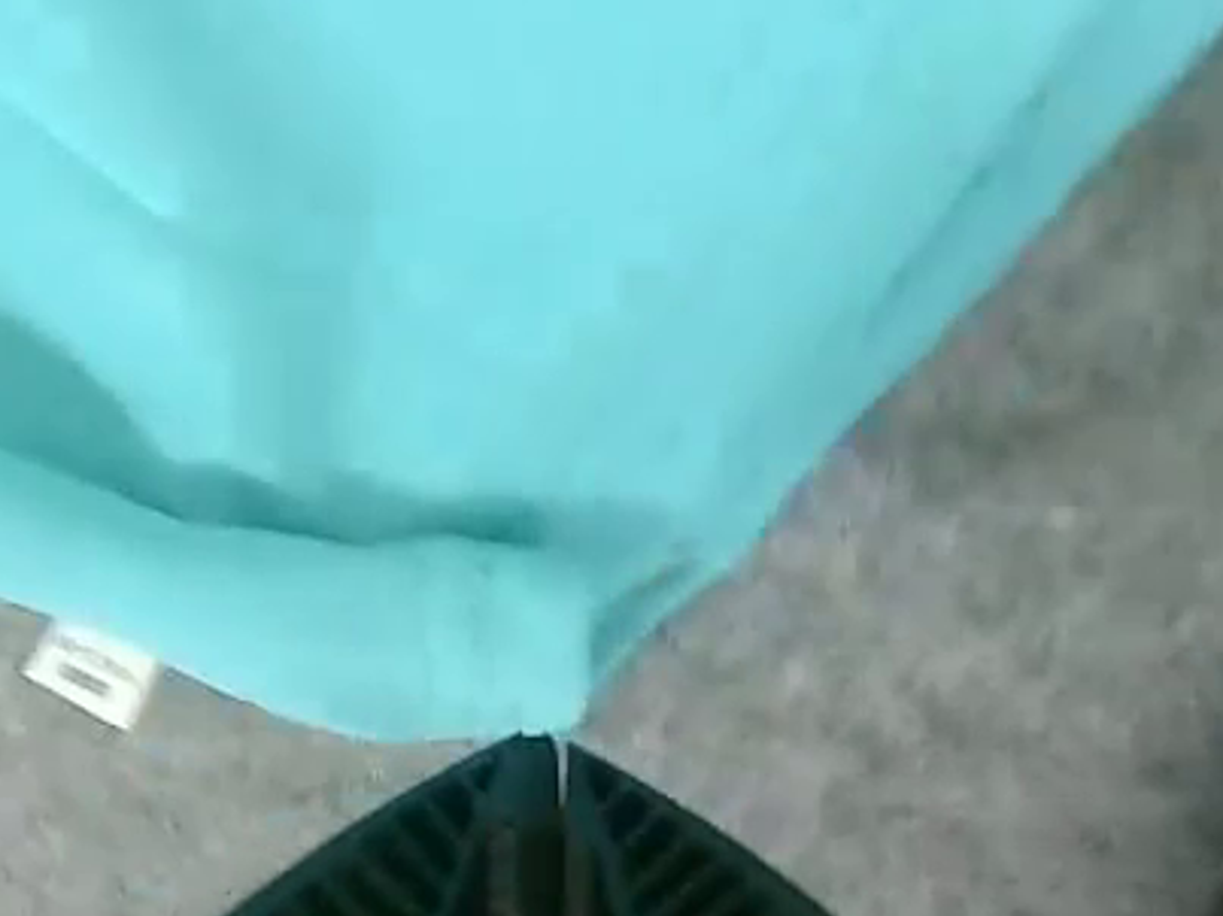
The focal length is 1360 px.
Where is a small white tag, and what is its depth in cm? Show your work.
Position in the image: (92, 674)
Edge pixels: (36, 644), (147, 700)
Apparent size = √((147 − 36)² + (700 − 644)²) = 124 px
Real size ≈ 1.7 cm
Depth = focal length × real size / apparent size = 1360 × 1.7 / 124 = 18.6 cm
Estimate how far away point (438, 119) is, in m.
0.138
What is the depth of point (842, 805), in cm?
18.3
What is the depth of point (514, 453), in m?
0.159
